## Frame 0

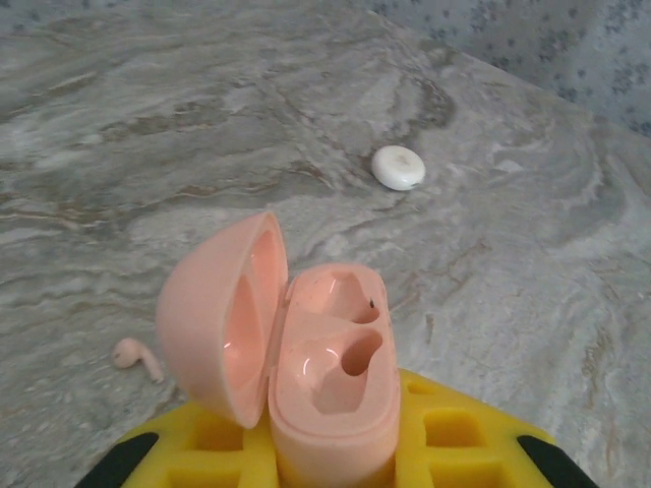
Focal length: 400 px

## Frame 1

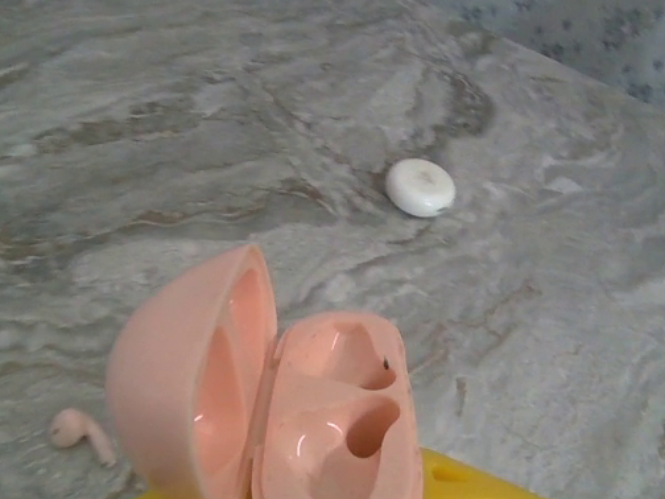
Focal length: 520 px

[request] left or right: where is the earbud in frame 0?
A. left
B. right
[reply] A
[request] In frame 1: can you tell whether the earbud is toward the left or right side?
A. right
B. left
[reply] B
